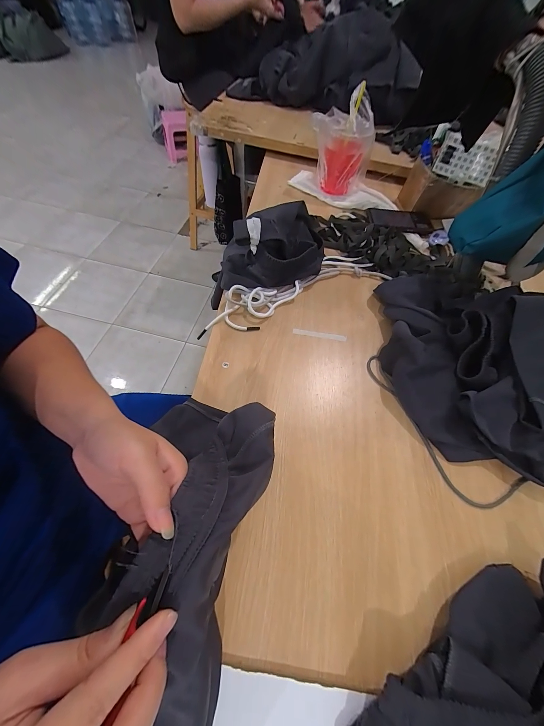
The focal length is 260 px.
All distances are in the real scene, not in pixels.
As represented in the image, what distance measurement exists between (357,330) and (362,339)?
2.0 centimetres

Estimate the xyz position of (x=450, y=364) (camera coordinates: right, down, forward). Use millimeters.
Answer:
(273, 2, 400)

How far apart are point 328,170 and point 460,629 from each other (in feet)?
2.87

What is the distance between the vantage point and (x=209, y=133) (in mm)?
807

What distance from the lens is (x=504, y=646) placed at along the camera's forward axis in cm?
26.2

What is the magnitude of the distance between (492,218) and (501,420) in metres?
0.29

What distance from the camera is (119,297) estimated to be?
1473mm

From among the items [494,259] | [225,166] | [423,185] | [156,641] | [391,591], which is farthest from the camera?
[225,166]

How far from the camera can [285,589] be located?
29.0 cm

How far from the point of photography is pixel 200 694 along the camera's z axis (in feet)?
0.60

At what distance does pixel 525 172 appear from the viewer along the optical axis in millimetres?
362

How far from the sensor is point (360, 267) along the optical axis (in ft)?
1.88

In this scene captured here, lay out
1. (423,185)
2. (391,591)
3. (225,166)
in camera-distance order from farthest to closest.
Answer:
(225,166)
(423,185)
(391,591)

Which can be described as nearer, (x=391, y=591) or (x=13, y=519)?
(x=13, y=519)

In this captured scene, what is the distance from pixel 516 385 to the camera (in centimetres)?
36.7

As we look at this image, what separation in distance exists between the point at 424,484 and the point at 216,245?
5.756 ft

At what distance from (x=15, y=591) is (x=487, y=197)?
74.7cm

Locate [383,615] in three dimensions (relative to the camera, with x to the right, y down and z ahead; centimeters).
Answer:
(12.1, 27.5, 28.6)

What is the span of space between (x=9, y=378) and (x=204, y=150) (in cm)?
111.4

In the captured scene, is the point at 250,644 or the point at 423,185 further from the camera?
the point at 423,185

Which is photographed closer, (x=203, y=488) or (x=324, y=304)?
(x=203, y=488)

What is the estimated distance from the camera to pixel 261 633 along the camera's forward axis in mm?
271

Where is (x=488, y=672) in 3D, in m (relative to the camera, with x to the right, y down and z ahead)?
(0.196, 0.280, 0.237)
